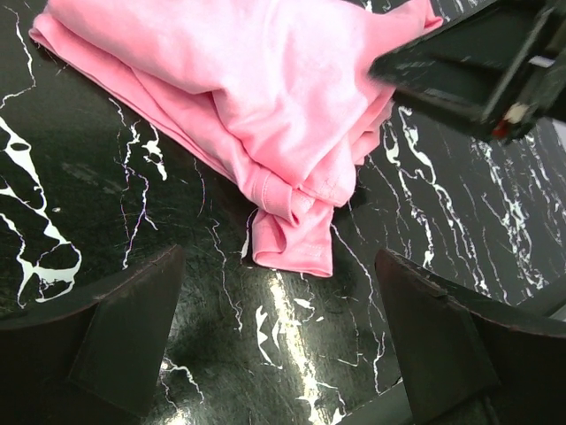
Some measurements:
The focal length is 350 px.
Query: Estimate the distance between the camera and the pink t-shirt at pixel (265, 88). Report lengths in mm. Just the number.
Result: 209
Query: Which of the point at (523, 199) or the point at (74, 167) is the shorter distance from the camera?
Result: point at (74, 167)
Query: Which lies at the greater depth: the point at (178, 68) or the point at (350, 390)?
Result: point at (350, 390)
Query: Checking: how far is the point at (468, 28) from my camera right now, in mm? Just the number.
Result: 192
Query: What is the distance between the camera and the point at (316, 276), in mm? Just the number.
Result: 243
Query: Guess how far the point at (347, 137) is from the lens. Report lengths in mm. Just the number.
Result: 230
